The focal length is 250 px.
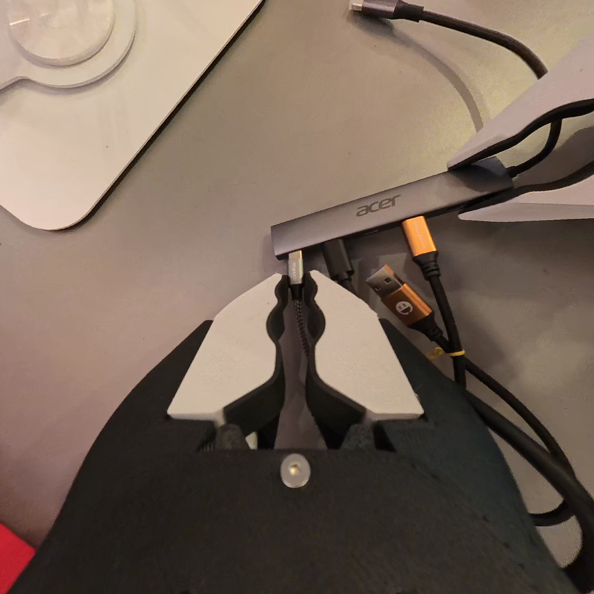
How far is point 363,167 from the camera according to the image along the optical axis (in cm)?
15.6

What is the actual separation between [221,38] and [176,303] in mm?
168

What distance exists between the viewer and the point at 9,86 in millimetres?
155

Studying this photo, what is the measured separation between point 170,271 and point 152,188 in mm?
54

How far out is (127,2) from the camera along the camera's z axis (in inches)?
6.05

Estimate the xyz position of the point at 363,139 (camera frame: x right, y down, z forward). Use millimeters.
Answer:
(42, -100, 157)

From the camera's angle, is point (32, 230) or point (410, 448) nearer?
point (410, 448)

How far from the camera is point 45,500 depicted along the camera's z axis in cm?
14.6

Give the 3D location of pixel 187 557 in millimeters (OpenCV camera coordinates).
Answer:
(-17, 41, 39)

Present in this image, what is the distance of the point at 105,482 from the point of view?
5.1 centimetres

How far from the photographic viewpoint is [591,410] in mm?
147

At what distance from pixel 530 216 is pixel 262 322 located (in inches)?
5.00

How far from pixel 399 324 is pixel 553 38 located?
208mm

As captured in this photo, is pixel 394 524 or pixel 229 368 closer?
pixel 394 524

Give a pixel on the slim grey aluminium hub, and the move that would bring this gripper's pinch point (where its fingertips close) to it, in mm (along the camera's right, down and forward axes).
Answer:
[379,216], offset (43, -31, -12)

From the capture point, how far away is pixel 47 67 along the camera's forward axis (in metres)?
0.151

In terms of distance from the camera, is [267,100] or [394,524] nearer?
[394,524]

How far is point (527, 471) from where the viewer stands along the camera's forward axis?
146 mm
